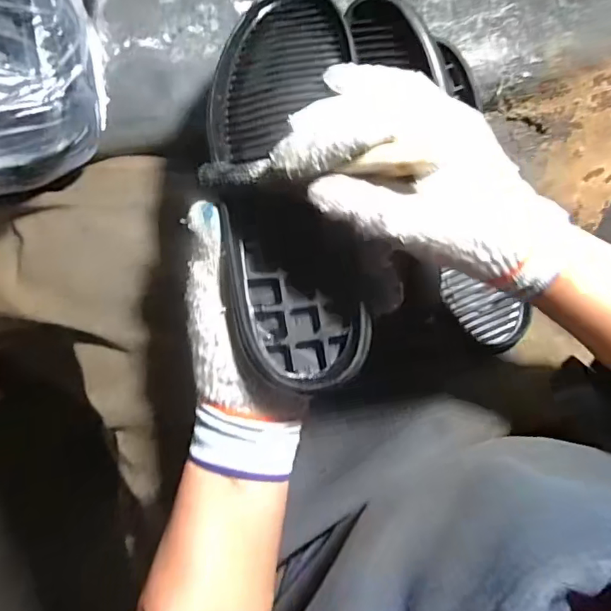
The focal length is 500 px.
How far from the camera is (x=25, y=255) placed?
0.434m

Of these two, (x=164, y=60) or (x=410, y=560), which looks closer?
(x=410, y=560)

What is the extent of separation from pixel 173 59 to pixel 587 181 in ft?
1.384

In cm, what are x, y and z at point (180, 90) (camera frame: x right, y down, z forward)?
(-11.1, -19.3, 43.1)

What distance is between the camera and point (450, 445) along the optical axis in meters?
0.364

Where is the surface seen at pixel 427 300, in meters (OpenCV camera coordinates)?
(0.109, -0.007, 0.441)

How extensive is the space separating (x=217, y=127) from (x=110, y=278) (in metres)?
0.163

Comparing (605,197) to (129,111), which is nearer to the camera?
(129,111)

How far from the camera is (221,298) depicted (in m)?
0.313

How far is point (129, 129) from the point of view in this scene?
420 mm

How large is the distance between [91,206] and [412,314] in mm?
290

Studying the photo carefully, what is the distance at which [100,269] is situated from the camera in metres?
0.417

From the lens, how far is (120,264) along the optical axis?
0.420m

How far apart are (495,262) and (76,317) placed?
0.316 metres

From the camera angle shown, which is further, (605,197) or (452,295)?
(605,197)

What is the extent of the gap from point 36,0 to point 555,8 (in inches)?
16.81

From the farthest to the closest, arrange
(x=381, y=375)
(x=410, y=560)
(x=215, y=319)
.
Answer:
(x=381, y=375)
(x=215, y=319)
(x=410, y=560)

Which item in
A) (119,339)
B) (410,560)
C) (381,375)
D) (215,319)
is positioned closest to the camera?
(410,560)

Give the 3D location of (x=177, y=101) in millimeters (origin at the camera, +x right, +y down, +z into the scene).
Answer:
(-114, -183, 431)

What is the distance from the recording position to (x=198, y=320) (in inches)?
12.41

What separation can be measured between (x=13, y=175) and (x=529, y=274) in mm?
357

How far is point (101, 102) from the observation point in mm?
402

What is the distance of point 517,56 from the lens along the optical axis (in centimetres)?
41.6
